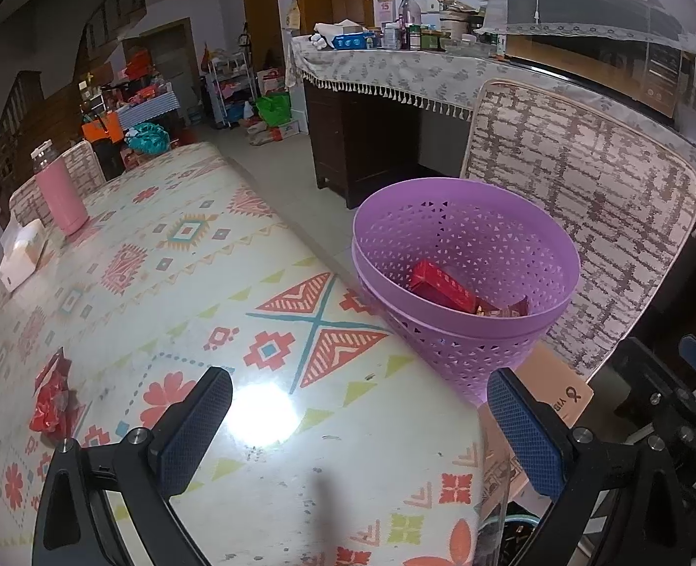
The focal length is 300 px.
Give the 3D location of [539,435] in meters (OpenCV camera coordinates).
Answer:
(0.052, 0.043, 0.064)

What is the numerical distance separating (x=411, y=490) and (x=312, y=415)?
0.236 feet

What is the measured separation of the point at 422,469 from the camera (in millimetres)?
137

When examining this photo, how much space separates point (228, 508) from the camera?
0.410 ft

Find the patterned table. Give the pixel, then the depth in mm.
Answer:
(190, 299), 241 mm

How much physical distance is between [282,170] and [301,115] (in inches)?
35.83

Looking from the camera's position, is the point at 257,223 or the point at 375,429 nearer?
the point at 375,429

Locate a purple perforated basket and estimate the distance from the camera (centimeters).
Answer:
(466, 250), 36.0 centimeters

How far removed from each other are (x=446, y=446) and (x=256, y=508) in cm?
11.1

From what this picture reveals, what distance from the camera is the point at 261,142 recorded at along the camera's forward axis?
271.9 cm

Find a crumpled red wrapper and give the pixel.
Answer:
(52,400)

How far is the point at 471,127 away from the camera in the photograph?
0.458 meters

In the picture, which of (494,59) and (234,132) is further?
(234,132)

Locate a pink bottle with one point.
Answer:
[59, 190]

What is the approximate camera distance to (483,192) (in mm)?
310

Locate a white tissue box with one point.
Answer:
(19,255)

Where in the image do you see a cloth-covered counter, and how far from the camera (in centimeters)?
(412,69), 81.7 centimeters

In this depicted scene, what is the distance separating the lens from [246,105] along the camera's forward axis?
3198 mm

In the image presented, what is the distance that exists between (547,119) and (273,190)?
1851mm

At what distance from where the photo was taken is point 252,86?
10.360 feet

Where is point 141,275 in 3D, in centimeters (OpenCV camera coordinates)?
(-22.3, -0.8, 27.3)

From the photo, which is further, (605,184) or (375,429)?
(605,184)

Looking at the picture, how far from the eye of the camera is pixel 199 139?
3.245 metres
